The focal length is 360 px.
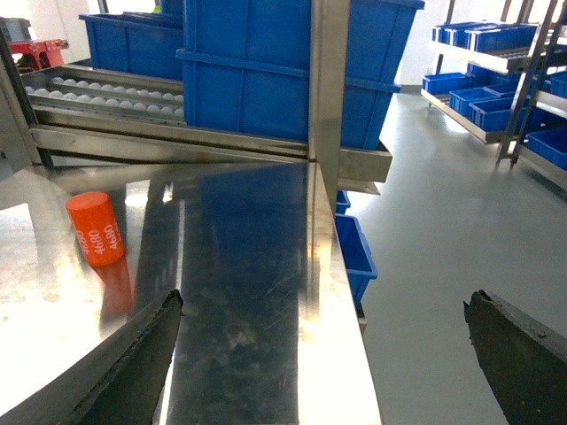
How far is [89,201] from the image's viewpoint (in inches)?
16.48

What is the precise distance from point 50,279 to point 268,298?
0.265 metres

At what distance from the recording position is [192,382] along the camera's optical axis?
305mm

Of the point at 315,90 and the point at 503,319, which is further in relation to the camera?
the point at 315,90

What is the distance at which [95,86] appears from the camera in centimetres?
107.1

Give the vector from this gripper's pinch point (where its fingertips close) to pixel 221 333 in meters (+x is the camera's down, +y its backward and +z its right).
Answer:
(0.091, -0.252, -0.077)

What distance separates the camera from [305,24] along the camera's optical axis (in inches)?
27.98

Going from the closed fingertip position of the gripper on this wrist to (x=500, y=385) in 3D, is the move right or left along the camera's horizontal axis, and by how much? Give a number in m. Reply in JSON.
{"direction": "right", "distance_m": 0.046}

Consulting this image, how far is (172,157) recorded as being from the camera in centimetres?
76.8

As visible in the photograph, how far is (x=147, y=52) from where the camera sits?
1.160 metres

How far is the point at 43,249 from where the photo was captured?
480 mm

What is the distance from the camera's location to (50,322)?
0.363 m

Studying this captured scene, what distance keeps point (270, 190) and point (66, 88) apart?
806 millimetres

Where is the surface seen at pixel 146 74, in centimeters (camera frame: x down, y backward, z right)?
(-49.1, -119.7, -48.4)

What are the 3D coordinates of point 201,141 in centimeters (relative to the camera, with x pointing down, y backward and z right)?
(-17.3, -78.2, -19.4)

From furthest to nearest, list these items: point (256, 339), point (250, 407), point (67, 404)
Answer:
1. point (256, 339)
2. point (250, 407)
3. point (67, 404)

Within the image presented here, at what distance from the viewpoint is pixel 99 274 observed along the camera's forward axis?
43.4 centimetres

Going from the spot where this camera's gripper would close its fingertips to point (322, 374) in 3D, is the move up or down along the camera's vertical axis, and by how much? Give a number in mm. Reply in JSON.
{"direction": "down", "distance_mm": 114}

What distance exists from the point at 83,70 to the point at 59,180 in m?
0.639

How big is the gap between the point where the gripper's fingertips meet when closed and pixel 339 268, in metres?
0.352

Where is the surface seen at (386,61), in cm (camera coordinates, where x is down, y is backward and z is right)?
(-33.1, -73.8, 20.3)

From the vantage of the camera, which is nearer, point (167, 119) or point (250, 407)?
point (250, 407)

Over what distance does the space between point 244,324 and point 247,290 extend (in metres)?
0.053

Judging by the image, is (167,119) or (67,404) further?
(167,119)

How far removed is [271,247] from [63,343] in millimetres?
257

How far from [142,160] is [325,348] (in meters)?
0.617

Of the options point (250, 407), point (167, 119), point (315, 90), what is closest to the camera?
point (250, 407)
